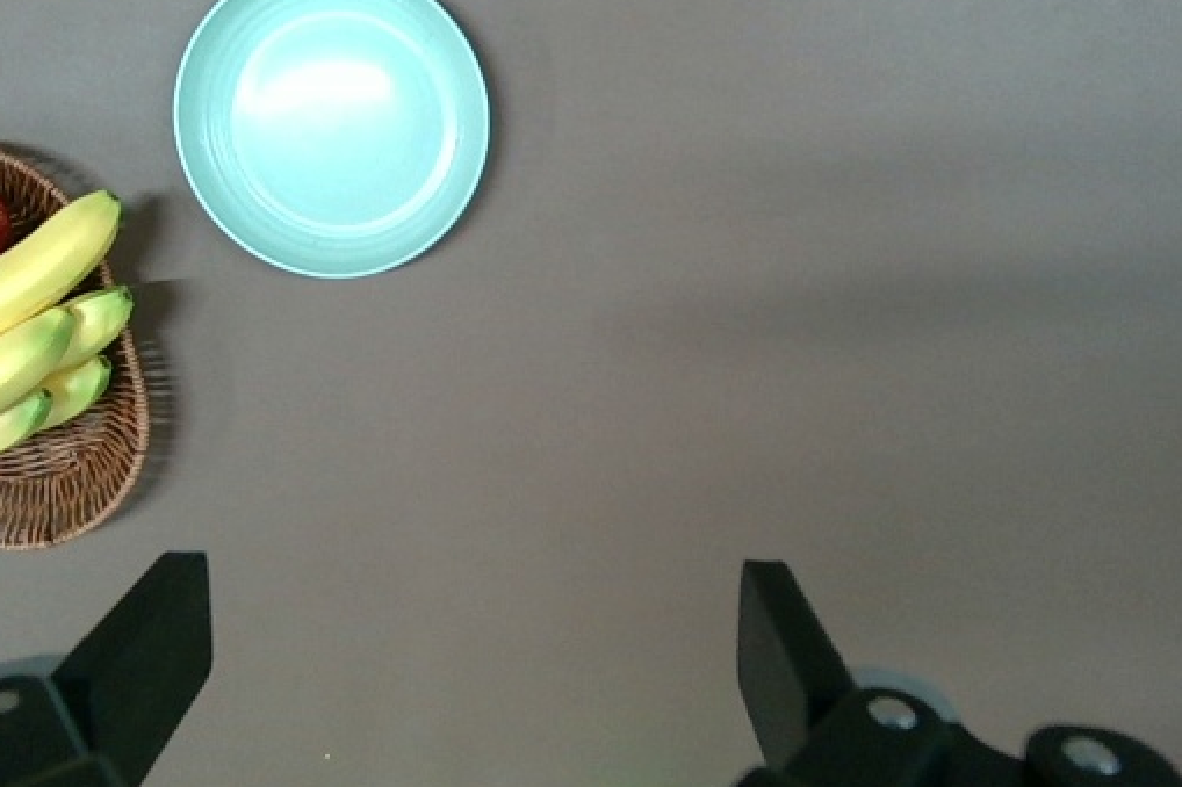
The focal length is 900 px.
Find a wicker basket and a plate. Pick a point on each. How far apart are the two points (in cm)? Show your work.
Wicker basket: at (52, 488), depth ≈ 62.3 cm
Plate: at (330, 100), depth ≈ 57.9 cm
Gap in the image plane ≈ 33.2 cm
Depth gap = 62.3 - 57.9 = 4.4 cm
Total distance = sqrt(gap in the image plane^2 + depth gap^2) = sqrt(33.2^2 + 4.4^2) = 33.5 cm
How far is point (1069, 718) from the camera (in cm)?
66.1
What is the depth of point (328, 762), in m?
0.675
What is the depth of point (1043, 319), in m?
0.608
